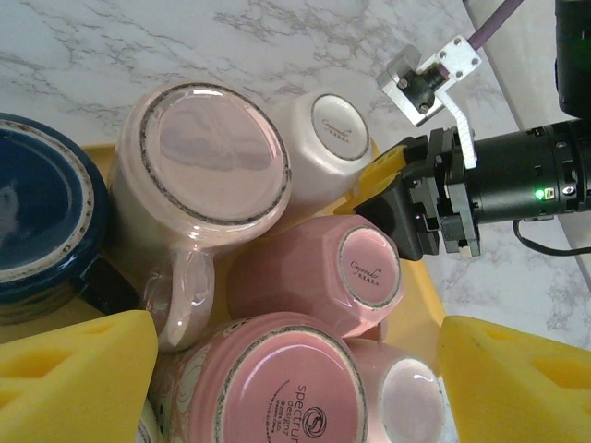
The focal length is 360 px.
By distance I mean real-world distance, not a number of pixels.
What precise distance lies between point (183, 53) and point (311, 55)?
0.153m

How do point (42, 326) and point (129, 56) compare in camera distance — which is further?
point (129, 56)

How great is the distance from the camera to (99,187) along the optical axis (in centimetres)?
16.6

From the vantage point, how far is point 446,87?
0.651 feet

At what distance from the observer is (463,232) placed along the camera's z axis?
219 mm

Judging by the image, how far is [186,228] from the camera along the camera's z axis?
154mm

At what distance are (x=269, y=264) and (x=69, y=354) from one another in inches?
6.14

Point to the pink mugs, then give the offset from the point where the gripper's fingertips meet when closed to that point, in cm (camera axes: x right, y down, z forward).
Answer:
[355,277], offset (3.3, 0.2, 10.2)

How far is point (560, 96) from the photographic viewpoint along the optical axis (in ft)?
0.634

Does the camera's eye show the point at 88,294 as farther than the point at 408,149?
No

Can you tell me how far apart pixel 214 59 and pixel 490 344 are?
33.3 centimetres

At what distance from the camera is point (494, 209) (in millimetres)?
221

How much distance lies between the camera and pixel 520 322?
1.522 ft

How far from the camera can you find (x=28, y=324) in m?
0.202

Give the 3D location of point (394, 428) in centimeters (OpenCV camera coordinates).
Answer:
(5.3, 10.9, 18.7)

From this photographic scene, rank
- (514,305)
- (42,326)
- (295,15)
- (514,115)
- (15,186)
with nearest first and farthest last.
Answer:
(15,186)
(42,326)
(295,15)
(514,305)
(514,115)

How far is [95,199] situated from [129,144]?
3.4 cm

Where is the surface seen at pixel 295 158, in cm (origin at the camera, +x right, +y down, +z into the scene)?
(0.1, -3.6, 21.1)
